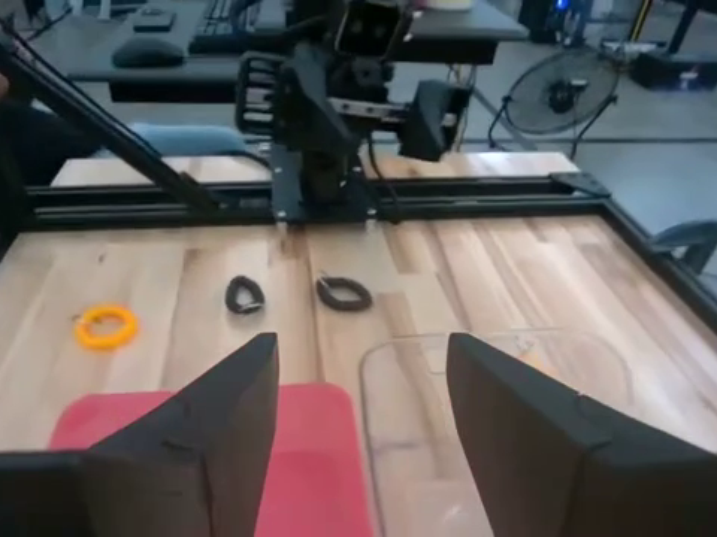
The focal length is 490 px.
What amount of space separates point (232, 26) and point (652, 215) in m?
2.170

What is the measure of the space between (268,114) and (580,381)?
1.135 feet

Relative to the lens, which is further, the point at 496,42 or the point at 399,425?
the point at 496,42

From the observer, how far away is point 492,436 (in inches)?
3.38

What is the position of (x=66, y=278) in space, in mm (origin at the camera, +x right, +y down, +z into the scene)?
(-306, 10, 481)

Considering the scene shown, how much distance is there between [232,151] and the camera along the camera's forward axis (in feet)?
2.560

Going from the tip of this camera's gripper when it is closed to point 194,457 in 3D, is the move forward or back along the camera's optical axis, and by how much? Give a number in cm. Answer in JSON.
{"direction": "back", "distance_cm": 5.5}

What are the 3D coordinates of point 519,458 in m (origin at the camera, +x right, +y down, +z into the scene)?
(0.025, 0.030, 0.078)

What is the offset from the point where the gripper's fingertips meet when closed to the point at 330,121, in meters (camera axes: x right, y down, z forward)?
(-0.020, -0.114, 0.202)

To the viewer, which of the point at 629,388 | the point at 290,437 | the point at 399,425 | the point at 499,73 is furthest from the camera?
the point at 499,73

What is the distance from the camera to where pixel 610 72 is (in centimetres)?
264.5

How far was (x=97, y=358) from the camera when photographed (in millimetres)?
407

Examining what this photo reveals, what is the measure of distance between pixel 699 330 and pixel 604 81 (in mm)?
2553

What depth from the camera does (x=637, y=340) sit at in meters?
0.481

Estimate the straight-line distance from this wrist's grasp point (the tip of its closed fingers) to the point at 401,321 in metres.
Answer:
0.369

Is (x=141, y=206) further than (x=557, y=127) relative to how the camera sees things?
No

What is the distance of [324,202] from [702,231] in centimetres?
43.1

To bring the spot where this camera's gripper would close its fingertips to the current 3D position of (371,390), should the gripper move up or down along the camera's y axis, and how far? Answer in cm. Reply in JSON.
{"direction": "down", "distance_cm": 8.3}

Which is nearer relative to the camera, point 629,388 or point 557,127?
point 629,388

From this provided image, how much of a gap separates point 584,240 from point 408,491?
0.405 metres

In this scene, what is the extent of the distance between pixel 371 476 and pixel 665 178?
2883 mm

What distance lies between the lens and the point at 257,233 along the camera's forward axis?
56.8cm

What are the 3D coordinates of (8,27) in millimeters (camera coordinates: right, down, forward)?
(-337, -232, 436)

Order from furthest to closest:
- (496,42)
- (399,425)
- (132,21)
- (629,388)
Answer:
(132,21), (496,42), (629,388), (399,425)

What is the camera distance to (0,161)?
481mm

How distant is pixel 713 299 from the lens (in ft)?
1.687

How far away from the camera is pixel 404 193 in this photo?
2.103ft
